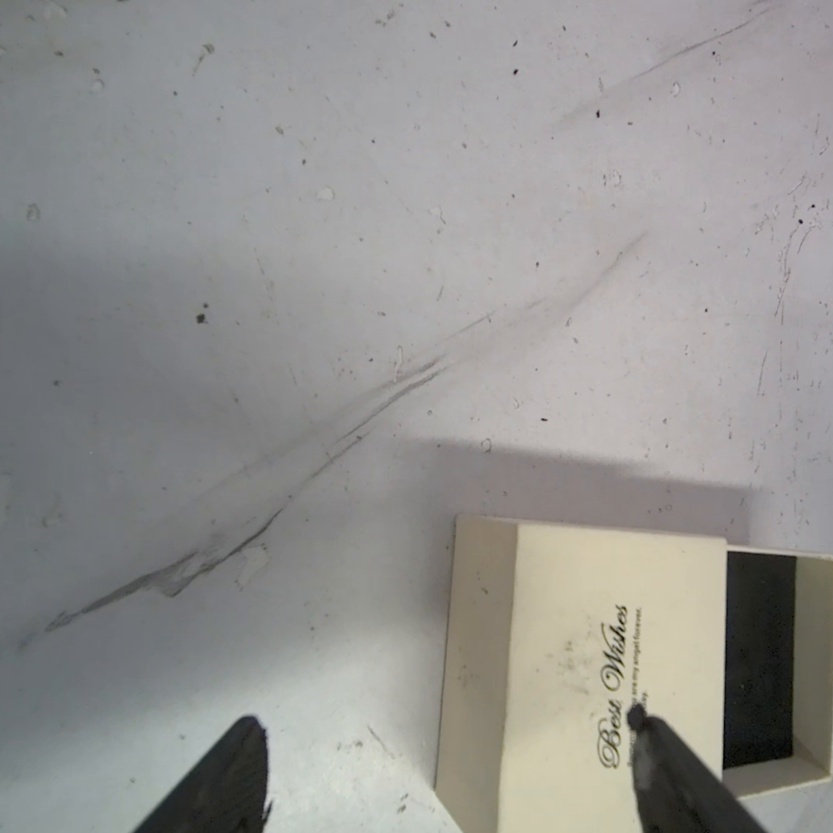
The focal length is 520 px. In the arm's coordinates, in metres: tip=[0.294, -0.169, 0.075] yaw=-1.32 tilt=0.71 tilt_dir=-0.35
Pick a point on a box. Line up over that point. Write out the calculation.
Box: at (593, 619)
Going straight down, the gripper lands at: (367, 661)
Error right in the picture ≈ 0.053 m
Error up in the picture ≈ 0.013 m
Picture right, in the arm's axes = (cos(yaw), sin(yaw)) = (cos(-1.32), sin(-1.32)) = (0.248, -0.969)
Picture up, in the arm's axes = (-sin(yaw), cos(yaw)) = (0.969, 0.248)
Move = error right · picture right + error up · picture up = 0.053 · (0.248, -0.969) + 0.013 · (0.969, 0.248) = (0.026, -0.048) m
Goal = tip + move = (0.294, -0.169) + (0.026, -0.048) = (0.320, -0.217) m
Distance to move = √(0.026² + (-0.048)²) = 0.055 m
Lined up already (within 0.02 m)? 0.055 ≥ 0.02, so no
